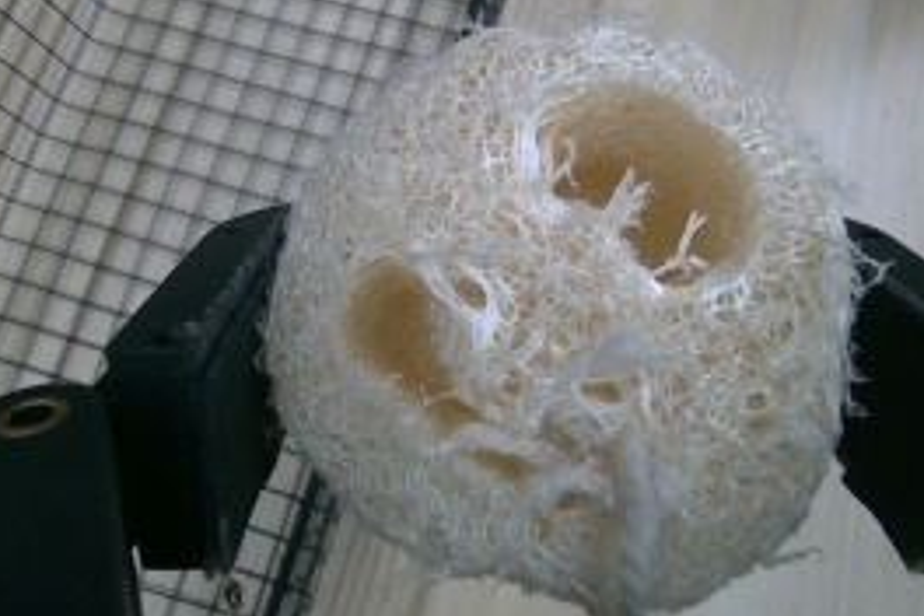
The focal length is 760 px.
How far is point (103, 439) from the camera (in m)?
0.06
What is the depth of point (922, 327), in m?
0.07
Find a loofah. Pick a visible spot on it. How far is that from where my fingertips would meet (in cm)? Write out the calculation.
Where the fingertips would meet: at (537, 260), depth ≈ 11.4 cm
Loofah: at (561, 295), depth ≈ 7.2 cm
Ahead = object depth - fingertip depth = 7.2 - 11.4 = -4.2 cm
Right of the fingertips ≈ -0.1 cm
Down from the fingertips ≈ 0.1 cm
Distance = √(ahead² + right² + down²) = √((-4.2)² + (-0.1)² + 0.1²) = 4.2 cm
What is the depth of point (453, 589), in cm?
23.8
